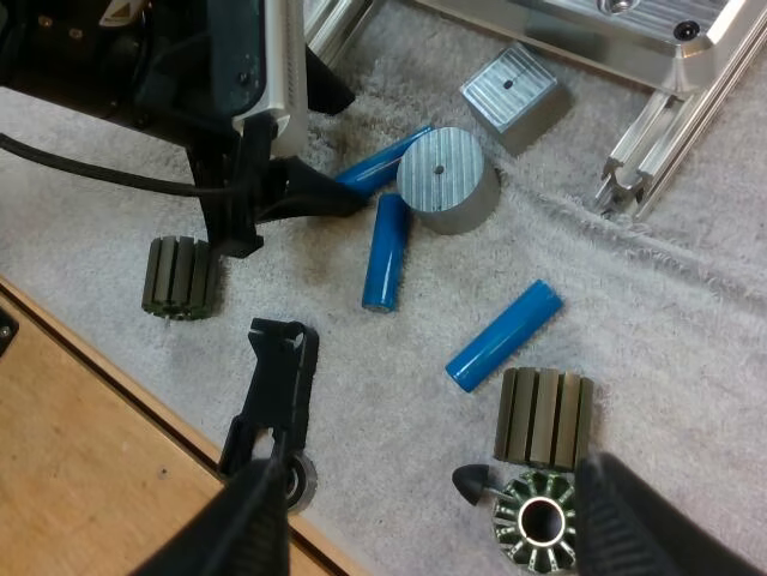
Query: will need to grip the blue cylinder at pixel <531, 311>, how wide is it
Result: about 0.7 inches
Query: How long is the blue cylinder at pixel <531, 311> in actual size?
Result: about 2.5 inches
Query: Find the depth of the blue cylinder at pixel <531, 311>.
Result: about 13.8 inches
